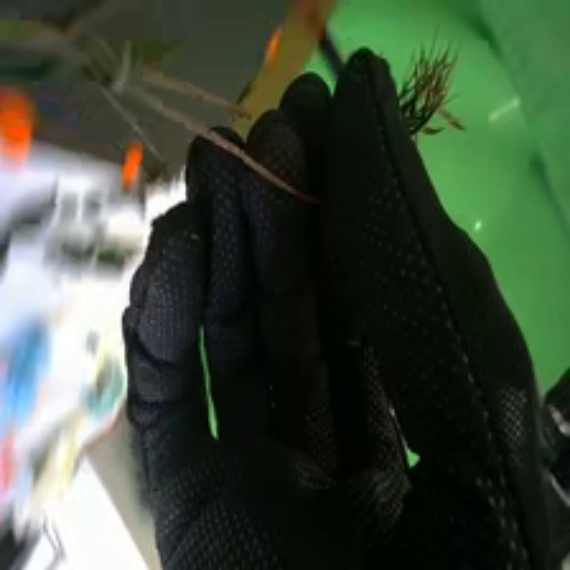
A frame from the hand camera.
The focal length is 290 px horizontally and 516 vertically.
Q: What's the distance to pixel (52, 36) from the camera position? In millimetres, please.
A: 148 mm or so.
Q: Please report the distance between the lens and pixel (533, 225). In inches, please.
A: The camera is 43 in from pixel (533, 225).
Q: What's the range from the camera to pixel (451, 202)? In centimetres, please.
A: About 119 cm from the camera.
